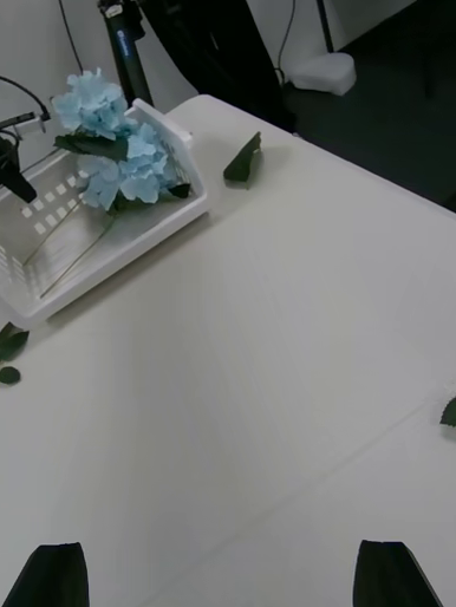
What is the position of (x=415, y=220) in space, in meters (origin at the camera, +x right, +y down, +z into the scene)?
(0.219, -0.097, 0.558)

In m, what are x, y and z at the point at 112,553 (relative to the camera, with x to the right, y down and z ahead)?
(-0.109, 0.236, 0.421)

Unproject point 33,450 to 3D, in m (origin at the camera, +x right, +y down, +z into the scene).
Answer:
(-0.235, 0.178, 0.543)

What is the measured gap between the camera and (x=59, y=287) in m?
0.74

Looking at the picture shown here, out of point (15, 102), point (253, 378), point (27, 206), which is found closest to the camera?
point (253, 378)

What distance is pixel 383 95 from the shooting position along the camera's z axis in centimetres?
217.1

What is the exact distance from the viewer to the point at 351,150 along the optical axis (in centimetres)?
199.2

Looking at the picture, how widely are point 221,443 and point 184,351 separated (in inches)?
5.45

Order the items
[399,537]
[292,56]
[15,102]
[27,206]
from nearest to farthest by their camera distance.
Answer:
[399,537], [27,206], [15,102], [292,56]

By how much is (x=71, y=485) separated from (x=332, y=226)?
442mm

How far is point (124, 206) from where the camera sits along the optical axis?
831 mm

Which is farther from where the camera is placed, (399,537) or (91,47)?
(91,47)

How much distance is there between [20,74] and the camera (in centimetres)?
202.9

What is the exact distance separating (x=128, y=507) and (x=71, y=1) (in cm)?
217.7

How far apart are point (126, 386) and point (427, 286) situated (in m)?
0.36

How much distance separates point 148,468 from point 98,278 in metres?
0.32

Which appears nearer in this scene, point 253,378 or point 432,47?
point 253,378

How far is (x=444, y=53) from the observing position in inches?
86.47

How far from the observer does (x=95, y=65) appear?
2138 mm

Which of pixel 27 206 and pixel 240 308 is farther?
pixel 27 206

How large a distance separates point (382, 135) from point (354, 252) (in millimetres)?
1626

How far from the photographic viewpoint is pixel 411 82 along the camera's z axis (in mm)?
2150

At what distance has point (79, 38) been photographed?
2.05 meters
